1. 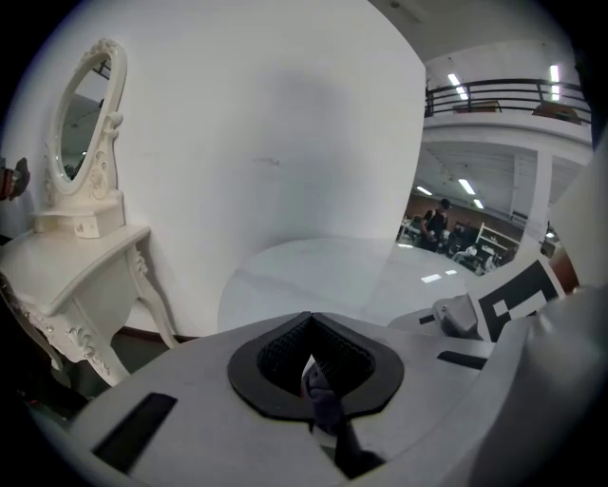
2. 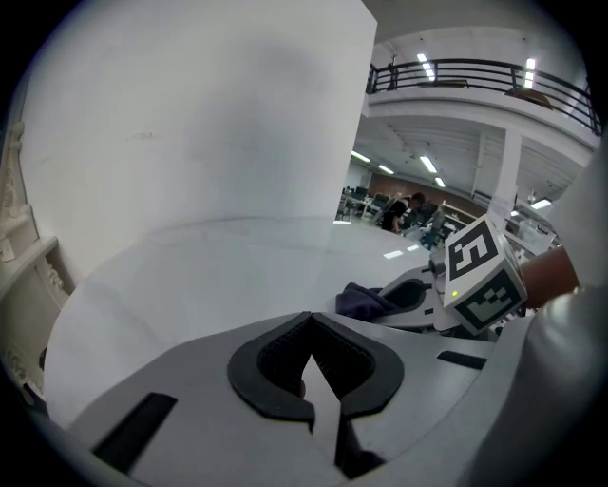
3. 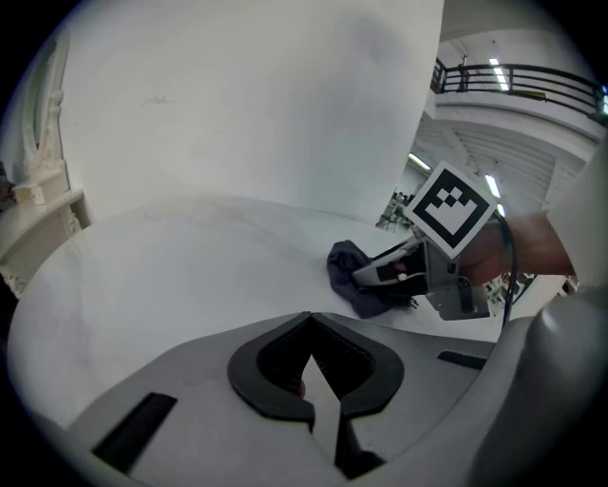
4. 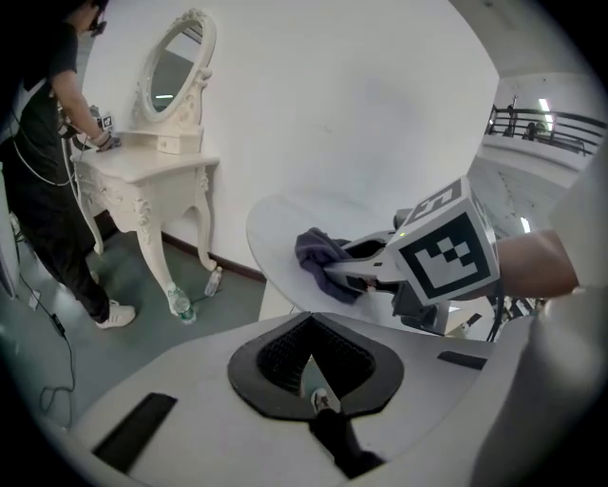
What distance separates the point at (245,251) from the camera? 89.5 centimeters.
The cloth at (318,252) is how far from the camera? 19.6 centimeters.
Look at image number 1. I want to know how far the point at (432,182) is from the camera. 370.2 centimeters.
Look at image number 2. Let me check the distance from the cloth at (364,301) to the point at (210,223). 46.3 centimeters.
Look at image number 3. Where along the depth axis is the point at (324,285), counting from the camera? 21.6 centimeters.
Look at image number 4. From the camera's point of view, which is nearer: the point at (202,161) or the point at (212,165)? The point at (202,161).
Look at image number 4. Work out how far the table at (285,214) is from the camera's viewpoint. 33.7 centimeters.
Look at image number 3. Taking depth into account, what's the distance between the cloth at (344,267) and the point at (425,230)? 12.7 centimeters.
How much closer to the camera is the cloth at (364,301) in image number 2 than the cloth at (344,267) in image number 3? 3.2 centimeters.
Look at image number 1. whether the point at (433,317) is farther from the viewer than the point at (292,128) No.
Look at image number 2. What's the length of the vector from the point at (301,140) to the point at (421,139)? 393.1 centimeters.
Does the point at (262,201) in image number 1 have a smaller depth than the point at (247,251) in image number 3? No.
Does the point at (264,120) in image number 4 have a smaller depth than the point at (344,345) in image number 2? No.
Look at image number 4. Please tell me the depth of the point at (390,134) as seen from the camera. 49.7 centimeters.
